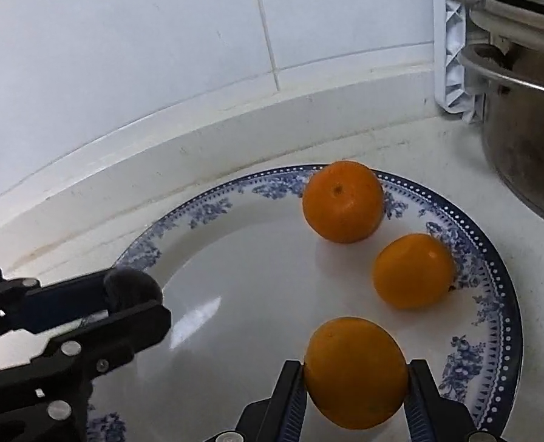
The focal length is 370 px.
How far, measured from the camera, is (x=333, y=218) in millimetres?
175

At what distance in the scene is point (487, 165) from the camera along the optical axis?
0.214 metres

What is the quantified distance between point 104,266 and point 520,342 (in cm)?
24.5

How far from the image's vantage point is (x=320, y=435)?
118 millimetres

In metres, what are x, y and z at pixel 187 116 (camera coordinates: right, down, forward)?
(-0.062, -0.075, 0.258)

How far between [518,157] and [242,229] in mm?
159

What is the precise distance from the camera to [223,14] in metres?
0.223

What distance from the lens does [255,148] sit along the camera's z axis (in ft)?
0.888

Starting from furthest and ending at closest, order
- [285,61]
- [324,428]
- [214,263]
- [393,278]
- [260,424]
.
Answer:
[285,61], [214,263], [393,278], [324,428], [260,424]

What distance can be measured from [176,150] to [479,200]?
0.203 metres

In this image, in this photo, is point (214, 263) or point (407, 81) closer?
point (214, 263)

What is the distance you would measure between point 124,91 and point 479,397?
10.71 inches

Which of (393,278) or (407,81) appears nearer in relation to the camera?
(393,278)

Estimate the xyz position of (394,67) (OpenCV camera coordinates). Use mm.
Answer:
(87, -119, 256)

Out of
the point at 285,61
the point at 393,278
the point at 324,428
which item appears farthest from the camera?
the point at 285,61

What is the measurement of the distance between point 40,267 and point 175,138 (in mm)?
155

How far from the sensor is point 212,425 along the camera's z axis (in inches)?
5.20

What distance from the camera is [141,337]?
130 millimetres

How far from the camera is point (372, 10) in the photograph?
0.233 m

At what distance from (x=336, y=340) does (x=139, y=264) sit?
5.80 inches

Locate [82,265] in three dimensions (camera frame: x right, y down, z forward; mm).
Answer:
(-141, 27, 249)

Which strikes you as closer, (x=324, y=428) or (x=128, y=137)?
(x=324, y=428)

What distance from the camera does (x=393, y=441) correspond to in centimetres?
10.5
